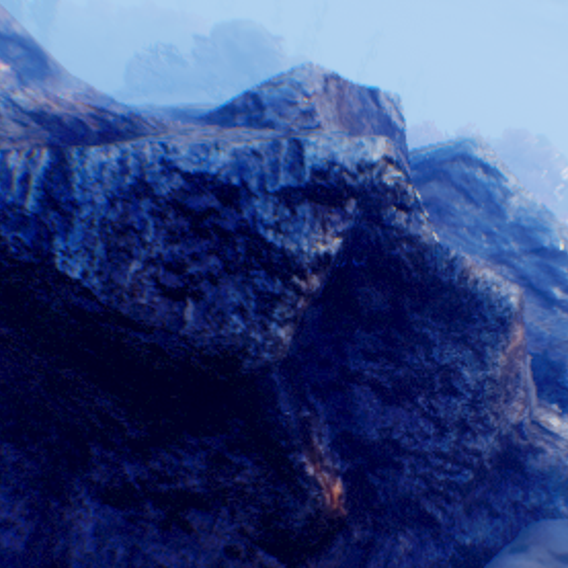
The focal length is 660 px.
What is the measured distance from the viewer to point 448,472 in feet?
12.2

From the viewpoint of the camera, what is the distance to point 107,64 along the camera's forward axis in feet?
111

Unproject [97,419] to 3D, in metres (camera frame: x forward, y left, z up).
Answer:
(3.26, 0.85, -0.66)

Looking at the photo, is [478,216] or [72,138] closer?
[72,138]

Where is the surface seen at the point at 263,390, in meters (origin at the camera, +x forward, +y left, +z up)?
(3.47, 0.09, -0.57)

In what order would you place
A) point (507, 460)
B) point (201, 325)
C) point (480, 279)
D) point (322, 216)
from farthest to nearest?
point (507, 460) → point (480, 279) → point (322, 216) → point (201, 325)

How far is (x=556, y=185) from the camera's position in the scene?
906 inches

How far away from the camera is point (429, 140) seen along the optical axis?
79.3ft

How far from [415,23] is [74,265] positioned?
8914 centimetres

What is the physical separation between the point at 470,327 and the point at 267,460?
1.46 meters

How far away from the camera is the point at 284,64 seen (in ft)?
77.5

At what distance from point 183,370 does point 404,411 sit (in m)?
1.36

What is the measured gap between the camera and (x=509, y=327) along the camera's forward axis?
12.7 feet

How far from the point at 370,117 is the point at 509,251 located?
1859 millimetres

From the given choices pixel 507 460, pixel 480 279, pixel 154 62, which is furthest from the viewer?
pixel 154 62

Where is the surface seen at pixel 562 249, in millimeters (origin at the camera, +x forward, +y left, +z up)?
(6608, -2932, 368)

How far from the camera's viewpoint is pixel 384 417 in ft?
12.1

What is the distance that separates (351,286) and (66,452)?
164cm

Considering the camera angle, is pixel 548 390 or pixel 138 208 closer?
pixel 138 208

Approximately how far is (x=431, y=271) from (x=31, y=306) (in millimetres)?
1910

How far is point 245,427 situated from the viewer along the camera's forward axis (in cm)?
336

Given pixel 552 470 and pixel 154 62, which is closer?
pixel 552 470

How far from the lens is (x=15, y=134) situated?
386 cm
